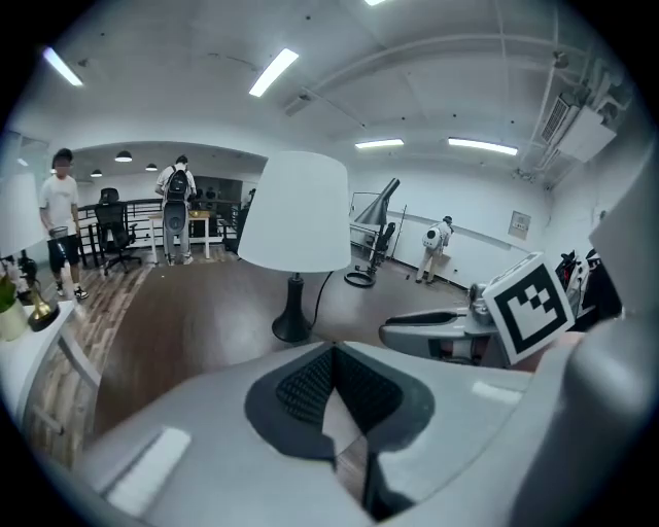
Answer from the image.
[request] How far back from the lens is the lamp located at (300,211)?
[reply] The lamp located at (300,211) is at a depth of 0.22 m.
[request] Tell me the distance between the camera and the spot at pixel (199,245).
[reply] The distance between the lens and the spot at pixel (199,245) is 2.58 m.
[request] Which is nearest the camera out of the spot at pixel (293,229) and the spot at pixel (438,278)?
[reply] Of the spot at pixel (293,229) and the spot at pixel (438,278), the lower depth value goes to the spot at pixel (293,229).
[request] From the camera's point of view, is the spot at pixel (321,121) more than 5.9 m away? Write 1 for yes and 0 for no.
[reply] 0
[request] I'd like the distance from the camera to the spot at pixel (219,251).
[reply] From the viewpoint of this photo, the spot at pixel (219,251) is 2.54 m away.
[request] What's the camera depth reading for the spot at pixel (375,231)?
[reply] Measured from the camera, the spot at pixel (375,231) is 3.50 m away.
[request] Is the spot at pixel (408,175) in excess of 2 m from the lens? Write 1 for yes and 0 for no.
[reply] 1
